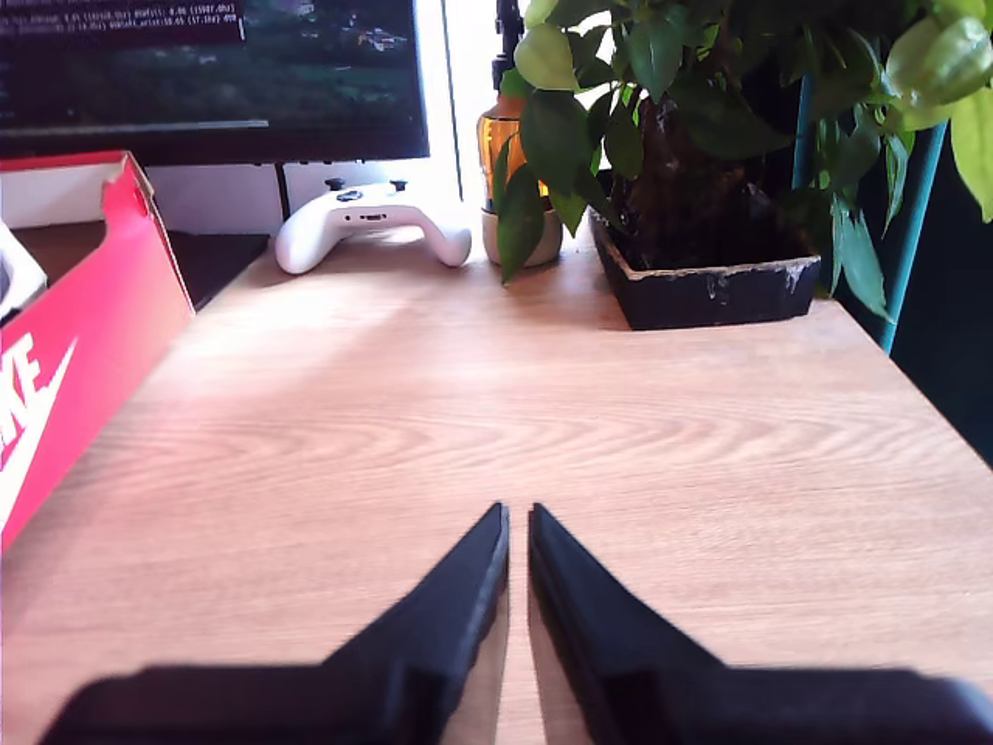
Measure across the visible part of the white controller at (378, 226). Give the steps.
Real size ≈ 15.2 cm
Endpoints: (280, 231), (468, 222)
Size in pixels = √((468 - 280)² + (231 - 222)²) = 188 px
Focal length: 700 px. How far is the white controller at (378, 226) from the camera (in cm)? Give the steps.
Depth = focal length × real size / size in pixels = 700 × 15.2 / 188 = 56.6 cm
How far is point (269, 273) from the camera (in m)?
0.578
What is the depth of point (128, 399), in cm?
42.6
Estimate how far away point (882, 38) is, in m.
0.381
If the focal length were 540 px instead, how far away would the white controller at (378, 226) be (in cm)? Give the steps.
Depth = focal length × real size / size in pixels = 540 × 15.2 / 188 = 43.7 cm
